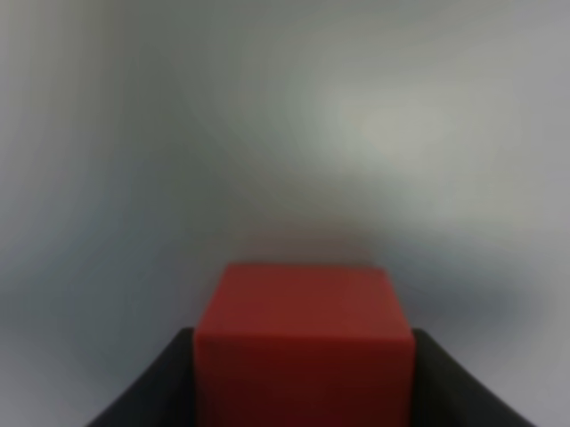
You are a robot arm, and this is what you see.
The range from the camera to pixel 55,338 is 15 cm.
From the viewpoint of this photo, pixel 197,177 is 13 cm away.
Pixel 448,245 lies at roughly 14 cm from the camera.
The range from the camera to pixel 10,181 is 13 cm.
The direct distance between pixel 248,126 and pixel 55,338 works out to 8 cm.
The camera sees pixel 154,286 at a depth of 14 cm.
Pixel 223,161 has a depth from the camera of 13 cm.
The range from the camera to pixel 248,126 is 13 cm.
